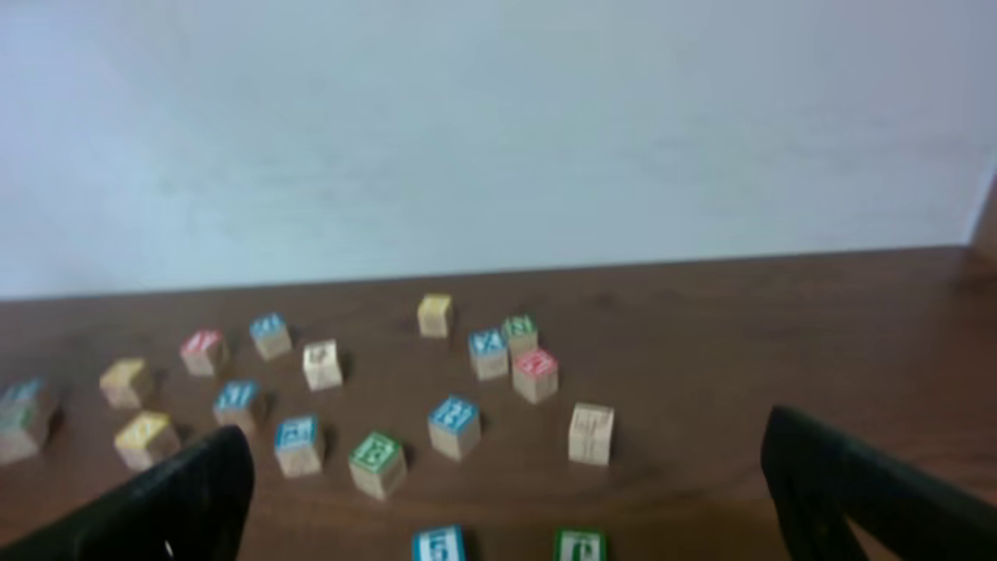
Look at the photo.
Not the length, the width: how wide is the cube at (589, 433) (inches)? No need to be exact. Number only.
1
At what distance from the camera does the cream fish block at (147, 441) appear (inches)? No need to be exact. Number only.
16
